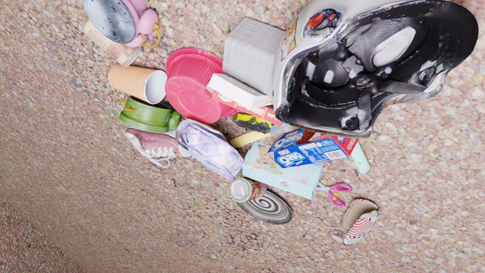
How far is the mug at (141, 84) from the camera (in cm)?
90.0
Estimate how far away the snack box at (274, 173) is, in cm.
90.3
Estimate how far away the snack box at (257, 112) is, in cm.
76.3
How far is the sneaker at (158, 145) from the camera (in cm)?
105.4
